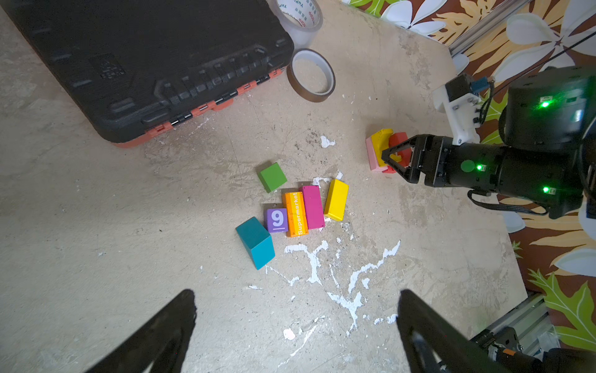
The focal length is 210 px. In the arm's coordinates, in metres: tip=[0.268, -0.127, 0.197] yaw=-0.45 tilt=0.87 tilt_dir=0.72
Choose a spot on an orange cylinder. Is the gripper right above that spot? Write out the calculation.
Orange cylinder: at (295, 218)
Going straight down, the gripper lands at: (230, 275)
Offset right in the picture ≈ 0.079 m
Offset up in the picture ≈ 0.067 m
Picture right, in the arm's axes = (cos(yaw), sin(yaw)) = (cos(-0.45), sin(-0.45)) = (0.900, -0.435)
Picture up, in the arm's axes = (-sin(yaw), cos(yaw)) = (0.435, 0.900)
Move = offset right × picture right + offset up × picture up = 0.079 × (0.900, -0.435) + 0.067 × (0.435, 0.900) = (0.100, 0.026) m
New position = tip + move = (0.268, -0.127) + (0.100, 0.026) = (0.368, -0.101) m
Length of the move = √(0.100² + 0.026²) = 0.103 m
Lined up (within 0.02 m)? 0.103 ≥ 0.02, so no
